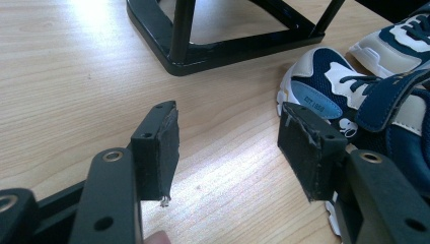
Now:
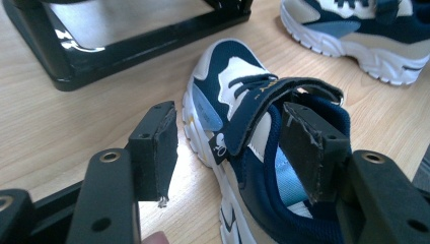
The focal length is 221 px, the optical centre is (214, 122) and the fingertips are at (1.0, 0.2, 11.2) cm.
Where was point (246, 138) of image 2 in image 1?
[391, 116]
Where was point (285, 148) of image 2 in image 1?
out of view
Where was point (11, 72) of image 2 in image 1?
[135, 55]
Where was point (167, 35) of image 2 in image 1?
[258, 42]
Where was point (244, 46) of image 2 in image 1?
[339, 55]
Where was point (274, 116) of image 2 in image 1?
[424, 97]
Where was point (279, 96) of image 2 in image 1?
[425, 80]
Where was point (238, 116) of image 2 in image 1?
[374, 99]
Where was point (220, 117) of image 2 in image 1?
[339, 106]
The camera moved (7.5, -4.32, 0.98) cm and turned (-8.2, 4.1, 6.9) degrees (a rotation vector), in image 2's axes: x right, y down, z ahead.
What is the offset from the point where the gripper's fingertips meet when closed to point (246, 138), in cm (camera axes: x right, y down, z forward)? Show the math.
Match in image 1: (391, 116)
Lens distortion: small
With the camera's turn undone = (391, 116) rotated by (8.2, -4.1, -6.9) degrees = (366, 65)
Disparity in x = 366 - 246 = 120 px
Pixels from centre = 366 - 214 = 152 px
Depth = (focal length · move right - pixels from centre · move ahead) / disparity = (221 · 7.5 - 152 · 0.98) / 120 = (1657.5 - 148.96) / 120 = 1508.54 / 120 = 12.6 cm
Right of the camera = (x - centre x) · depth / focal length = (246 - 214) · 12.6 / 221 = 1.8 cm
Down from the camera = (y - centre y) · depth / focal length = (138 - 122) · 12.6 / 221 = 0.9 cm
From the fingertips = (right, down, depth) - fingertips = (1.8, 0.9, 12.6) - (1.0, 0.2, 11.2) = (0.8, 0.7, 1.4) cm
Is that point where the fingertips would close? maybe
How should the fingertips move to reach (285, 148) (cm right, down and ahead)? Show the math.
Match in image 1: out of view, so can't triangulate
Estimated depth ≈ 10.9 cm
Right of the camera = (x - centre x) · depth / focal length = (285 - 214) · 10.9 / 221 = 3.5 cm
Down from the camera = (y - centre y) · depth / focal length = (148 - 122) · 10.9 / 221 = 1.3 cm
From the fingertips = (right, down, depth) - fingertips = (3.5, 1.3, 10.9) - (1.0, 0.2, 11.2) = (2.5, 1.1, -0.3) cm
Is that point where the fingertips would close? maybe
